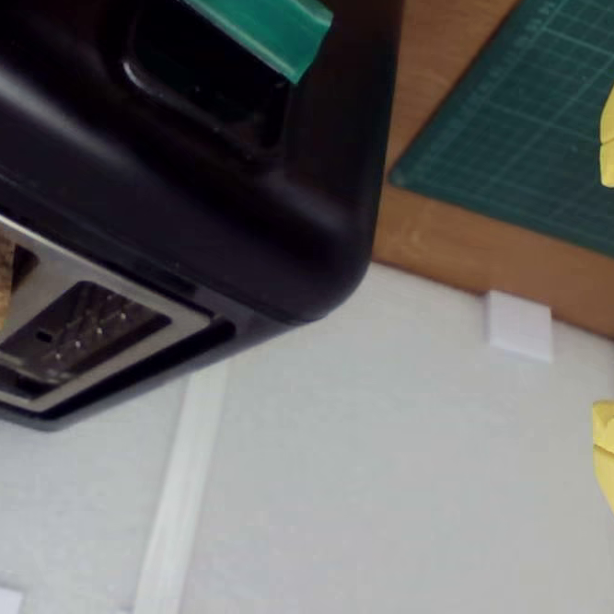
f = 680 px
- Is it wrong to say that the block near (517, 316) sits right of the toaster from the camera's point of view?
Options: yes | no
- no
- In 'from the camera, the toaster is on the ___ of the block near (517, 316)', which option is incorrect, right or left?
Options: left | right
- right
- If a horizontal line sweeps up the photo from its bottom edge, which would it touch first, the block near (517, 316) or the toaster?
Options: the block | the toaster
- the block
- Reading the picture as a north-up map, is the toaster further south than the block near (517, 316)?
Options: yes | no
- no
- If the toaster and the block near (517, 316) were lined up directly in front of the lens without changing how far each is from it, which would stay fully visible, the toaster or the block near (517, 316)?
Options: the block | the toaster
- the toaster
